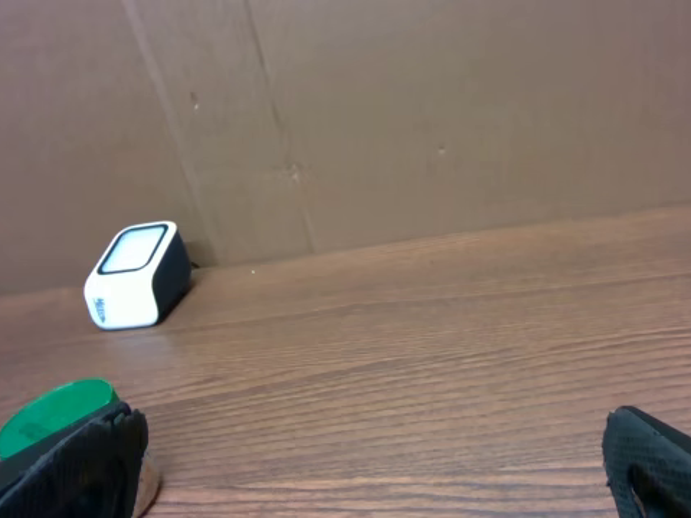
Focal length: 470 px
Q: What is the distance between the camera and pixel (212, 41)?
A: 554 millimeters
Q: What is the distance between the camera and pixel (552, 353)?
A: 366 millimeters
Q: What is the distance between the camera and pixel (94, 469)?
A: 84 millimeters
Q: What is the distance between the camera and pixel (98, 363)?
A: 516 millimeters
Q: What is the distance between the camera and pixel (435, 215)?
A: 611 millimeters
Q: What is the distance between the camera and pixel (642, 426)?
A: 78 millimeters
